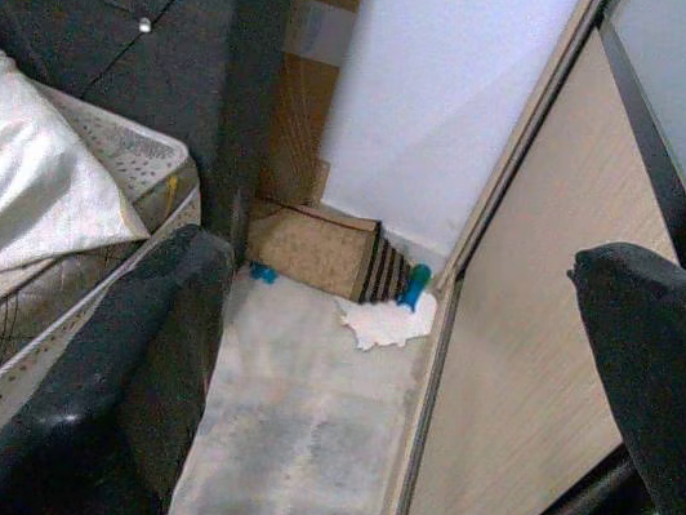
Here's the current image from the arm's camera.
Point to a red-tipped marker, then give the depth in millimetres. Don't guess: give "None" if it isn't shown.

None

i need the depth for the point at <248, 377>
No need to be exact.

The point at <248, 377> is at a depth of 967 mm.

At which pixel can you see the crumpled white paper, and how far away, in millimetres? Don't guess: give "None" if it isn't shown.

<386, 320>, 1110 mm

